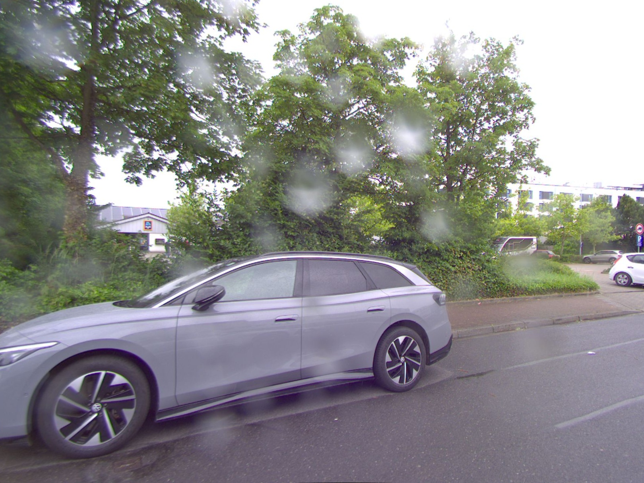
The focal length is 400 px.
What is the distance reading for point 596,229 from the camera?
4936 centimetres

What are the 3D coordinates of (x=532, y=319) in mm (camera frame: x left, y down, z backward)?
(-4743, 1683, -8634)

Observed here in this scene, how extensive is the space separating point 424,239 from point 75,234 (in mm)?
8369

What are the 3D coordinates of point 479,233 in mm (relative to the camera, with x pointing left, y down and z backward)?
(-4963, -249, -12231)

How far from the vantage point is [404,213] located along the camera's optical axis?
12.0m

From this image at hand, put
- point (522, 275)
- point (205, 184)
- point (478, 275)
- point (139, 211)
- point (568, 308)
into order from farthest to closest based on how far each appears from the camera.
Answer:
point (139, 211) > point (522, 275) > point (478, 275) > point (568, 308) > point (205, 184)

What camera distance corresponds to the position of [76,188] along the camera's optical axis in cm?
912

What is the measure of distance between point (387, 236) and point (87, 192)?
8.30m

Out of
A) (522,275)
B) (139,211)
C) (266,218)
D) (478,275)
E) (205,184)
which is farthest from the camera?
(139,211)

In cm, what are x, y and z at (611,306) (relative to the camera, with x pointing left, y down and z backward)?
(-773, 167, -1010)

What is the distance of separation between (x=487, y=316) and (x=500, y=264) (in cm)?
382

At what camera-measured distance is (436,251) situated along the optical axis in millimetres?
11060

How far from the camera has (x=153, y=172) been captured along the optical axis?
12713 mm

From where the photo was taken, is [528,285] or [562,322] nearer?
[562,322]

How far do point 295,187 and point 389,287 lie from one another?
4.82 m

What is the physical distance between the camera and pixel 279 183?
9.50 m

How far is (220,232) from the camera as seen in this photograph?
9.01m

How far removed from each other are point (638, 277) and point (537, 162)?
26.6ft

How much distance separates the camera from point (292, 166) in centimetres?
985

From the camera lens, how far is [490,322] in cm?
807

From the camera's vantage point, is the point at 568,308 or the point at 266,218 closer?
the point at 266,218

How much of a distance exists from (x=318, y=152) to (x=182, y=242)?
3.72 meters

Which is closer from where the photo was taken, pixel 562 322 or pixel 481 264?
pixel 562 322
